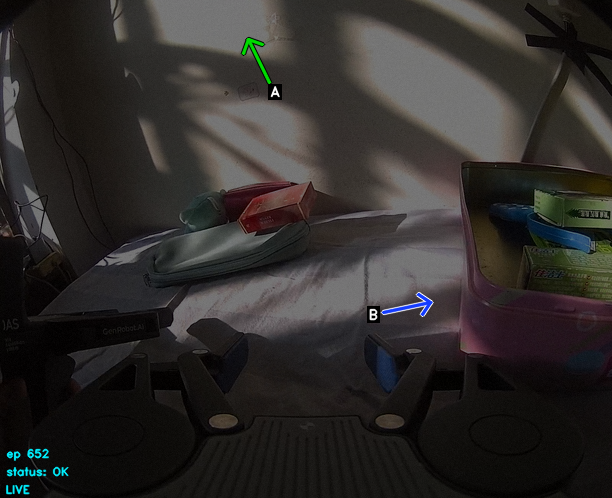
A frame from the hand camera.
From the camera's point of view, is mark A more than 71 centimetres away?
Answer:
No.
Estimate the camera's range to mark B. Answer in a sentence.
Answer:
The z-distance from the camera to mark B is 21.3 centimetres.
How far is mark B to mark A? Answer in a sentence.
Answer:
The distance separating mark B and mark A is roughly 42.0 centimetres.
